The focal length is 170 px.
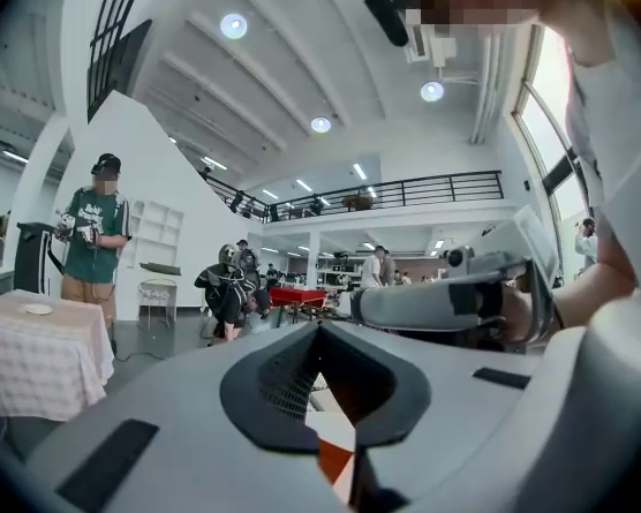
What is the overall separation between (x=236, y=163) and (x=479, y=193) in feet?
30.550

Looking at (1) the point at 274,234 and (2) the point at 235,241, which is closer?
(2) the point at 235,241

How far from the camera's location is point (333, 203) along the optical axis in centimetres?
581.8

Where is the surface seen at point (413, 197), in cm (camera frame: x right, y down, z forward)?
(259.6, -160.5, 433.6)

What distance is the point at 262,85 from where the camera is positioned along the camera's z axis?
372.4 cm

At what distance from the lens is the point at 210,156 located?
603.8 cm

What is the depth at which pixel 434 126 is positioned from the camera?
3916mm

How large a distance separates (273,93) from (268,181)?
3.415 m

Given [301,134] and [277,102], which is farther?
[301,134]

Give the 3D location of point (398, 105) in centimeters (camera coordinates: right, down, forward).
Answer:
(237.8, -450.0, 386.3)

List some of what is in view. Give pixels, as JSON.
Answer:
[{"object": "green shirt", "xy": [93, 259]}]

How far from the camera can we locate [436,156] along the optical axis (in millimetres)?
4004

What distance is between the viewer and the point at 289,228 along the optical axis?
235.54 inches

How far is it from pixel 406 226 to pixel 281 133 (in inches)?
225.93

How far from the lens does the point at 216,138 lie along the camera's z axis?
5403mm

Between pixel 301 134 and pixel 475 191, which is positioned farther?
pixel 301 134

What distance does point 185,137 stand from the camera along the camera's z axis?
4.823 meters

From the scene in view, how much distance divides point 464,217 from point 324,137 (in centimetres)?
529.1
